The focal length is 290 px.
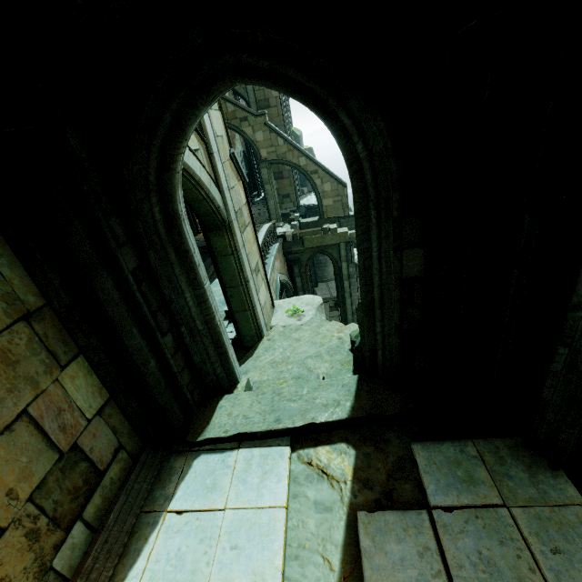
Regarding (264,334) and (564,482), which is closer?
(564,482)

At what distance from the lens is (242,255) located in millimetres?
8195

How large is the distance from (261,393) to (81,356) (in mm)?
2703

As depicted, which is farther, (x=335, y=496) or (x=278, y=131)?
(x=278, y=131)

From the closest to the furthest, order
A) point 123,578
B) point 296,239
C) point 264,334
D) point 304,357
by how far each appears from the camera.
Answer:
point 123,578 < point 304,357 < point 264,334 < point 296,239

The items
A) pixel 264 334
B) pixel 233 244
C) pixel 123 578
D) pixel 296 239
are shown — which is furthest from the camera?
pixel 296 239

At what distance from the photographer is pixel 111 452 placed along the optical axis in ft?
12.7

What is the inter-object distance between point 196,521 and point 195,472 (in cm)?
64

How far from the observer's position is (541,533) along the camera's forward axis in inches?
115

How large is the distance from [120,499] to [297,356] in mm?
4328

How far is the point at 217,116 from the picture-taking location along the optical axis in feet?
25.8

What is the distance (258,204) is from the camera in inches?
1222

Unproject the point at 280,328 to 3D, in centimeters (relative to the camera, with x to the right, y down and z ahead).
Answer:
(-35, 126, 968)

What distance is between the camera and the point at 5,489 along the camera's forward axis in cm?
264

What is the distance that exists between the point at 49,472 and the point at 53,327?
151 cm

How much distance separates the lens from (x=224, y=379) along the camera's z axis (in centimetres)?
521

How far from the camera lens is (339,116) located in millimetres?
3166

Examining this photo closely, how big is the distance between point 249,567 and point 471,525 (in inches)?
94.9

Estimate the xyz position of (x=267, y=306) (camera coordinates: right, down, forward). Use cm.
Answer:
(-87, 59, 1086)

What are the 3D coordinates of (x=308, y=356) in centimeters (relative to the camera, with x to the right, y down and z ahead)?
(41, 153, 675)

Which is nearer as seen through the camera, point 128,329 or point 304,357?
point 128,329

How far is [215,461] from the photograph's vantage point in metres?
4.27

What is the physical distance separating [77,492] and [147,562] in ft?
3.73
